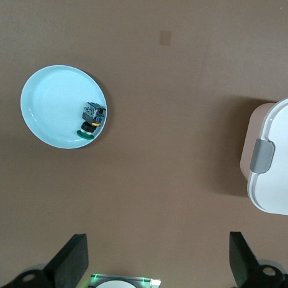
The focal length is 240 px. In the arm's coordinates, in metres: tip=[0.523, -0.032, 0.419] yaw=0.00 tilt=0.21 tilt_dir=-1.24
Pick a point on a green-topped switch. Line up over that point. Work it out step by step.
Green-topped switch: at (91, 118)
Going straight down, the gripper lands at: (158, 121)
Offset right in the picture ≈ -0.145 m
Offset up in the picture ≈ 0.020 m
Picture right, in the arm's axes = (cos(yaw), sin(yaw)) = (cos(0.00), sin(0.00)) = (1.000, 0.000)
Picture up, in the arm's axes = (-sin(yaw), cos(yaw)) = (0.000, 1.000)
Move = offset right · picture right + offset up · picture up = -0.145 · (1.000, 0.000) + 0.020 · (0.000, 1.000) = (-0.145, 0.020) m
New position = tip + move = (0.523, -0.032) + (-0.145, 0.020) = (0.378, -0.012) m
Length of the move = √((-0.145)² + 0.020²) = 0.146 m
Lined up to begin with (within 0.02 m)? 0.146 ≥ 0.02, so no
